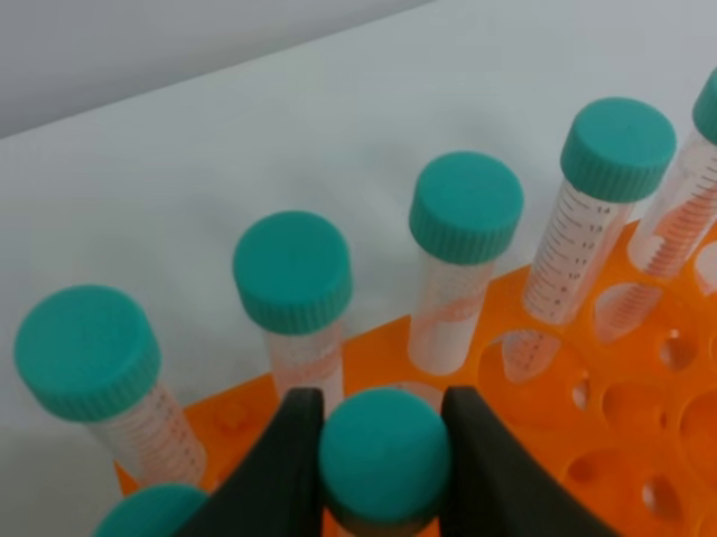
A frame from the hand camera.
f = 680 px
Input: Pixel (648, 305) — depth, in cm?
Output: 20 centimeters
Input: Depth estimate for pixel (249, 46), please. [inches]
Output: 14 inches
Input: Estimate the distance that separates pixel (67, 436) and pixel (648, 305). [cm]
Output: 18 centimeters
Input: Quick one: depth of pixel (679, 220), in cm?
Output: 18 centimeters
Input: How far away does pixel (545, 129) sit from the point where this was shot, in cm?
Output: 31 centimeters
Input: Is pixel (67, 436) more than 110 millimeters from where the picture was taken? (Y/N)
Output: Y
